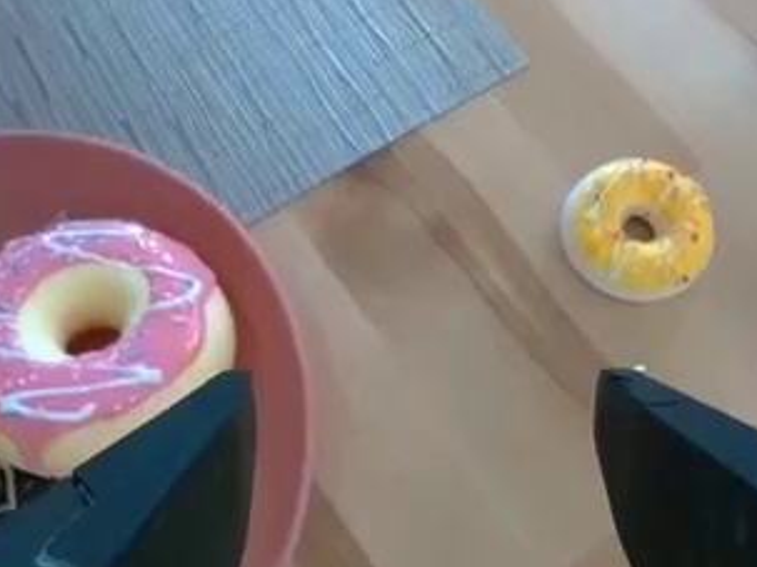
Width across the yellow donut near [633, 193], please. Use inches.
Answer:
1.9 in
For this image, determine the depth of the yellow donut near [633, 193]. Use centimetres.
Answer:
26.9 cm
